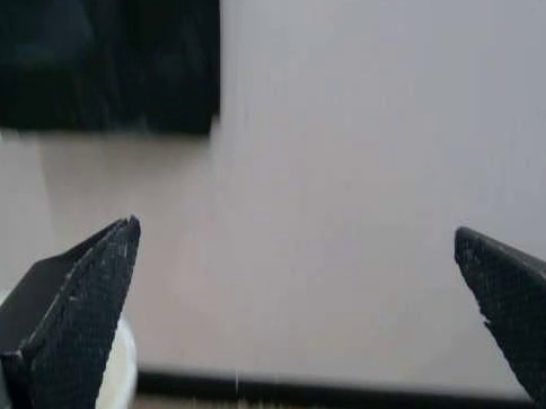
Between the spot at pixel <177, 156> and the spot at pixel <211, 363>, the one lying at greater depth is the spot at pixel <211, 363>.
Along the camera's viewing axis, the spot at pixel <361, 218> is 64 cm out.
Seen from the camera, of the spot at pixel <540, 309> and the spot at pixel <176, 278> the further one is the spot at pixel <176, 278>.
